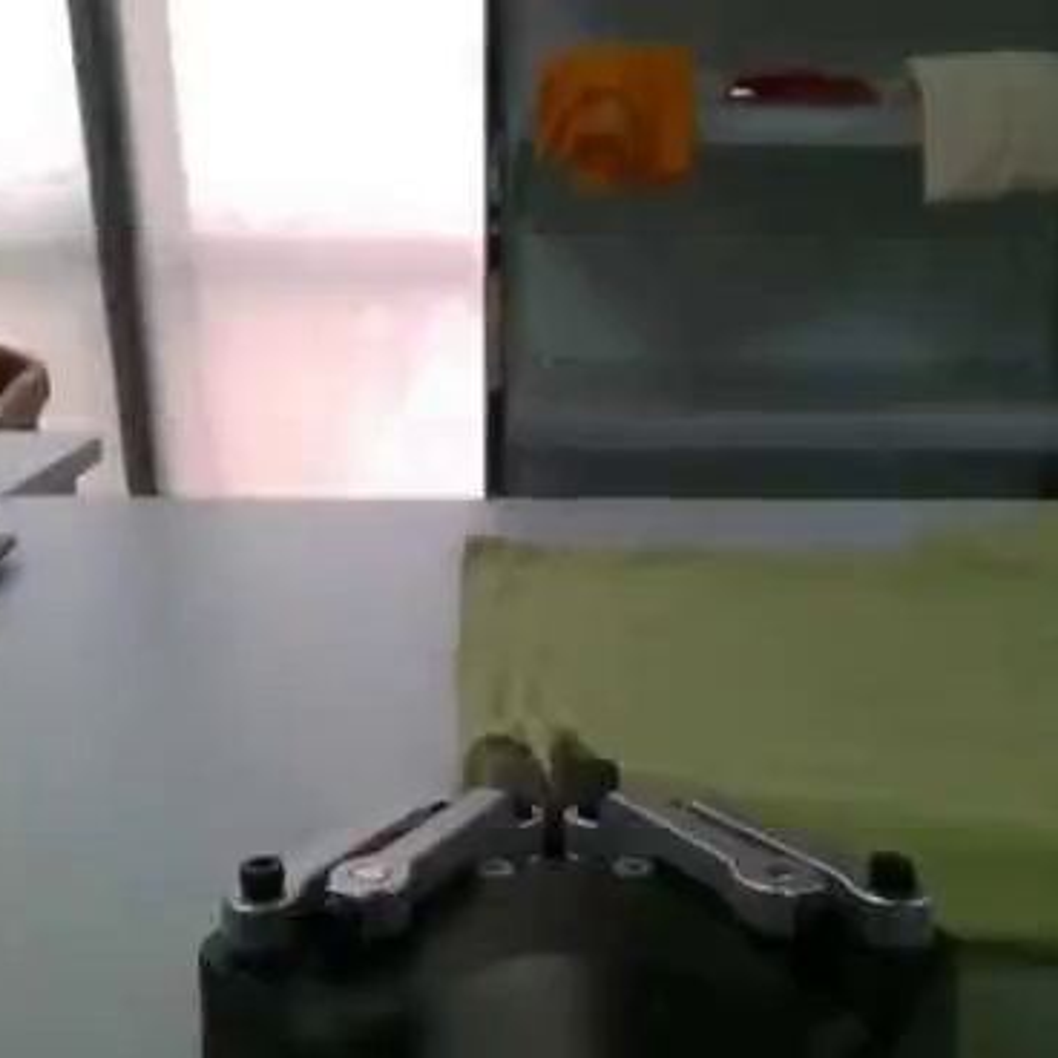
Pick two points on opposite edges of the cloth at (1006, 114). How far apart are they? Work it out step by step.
True span ~ 15.2 cm
Opposite edges: (1002, 54), (1012, 191)
Span in the image = sqrt((1012 - 1002)**2 + (191 - 54)**2) = 137 px
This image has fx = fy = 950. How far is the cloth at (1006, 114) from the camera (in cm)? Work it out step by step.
Depth = focal length * true span / span in the image = 950 * 15.2 / 137 = 105.4 cm
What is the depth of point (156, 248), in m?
1.74
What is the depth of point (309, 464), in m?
1.85
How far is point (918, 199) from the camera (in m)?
1.46
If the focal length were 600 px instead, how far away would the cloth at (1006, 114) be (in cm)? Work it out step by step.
Depth = focal length * true span / span in the image = 600 * 15.2 / 137 = 66.6 cm
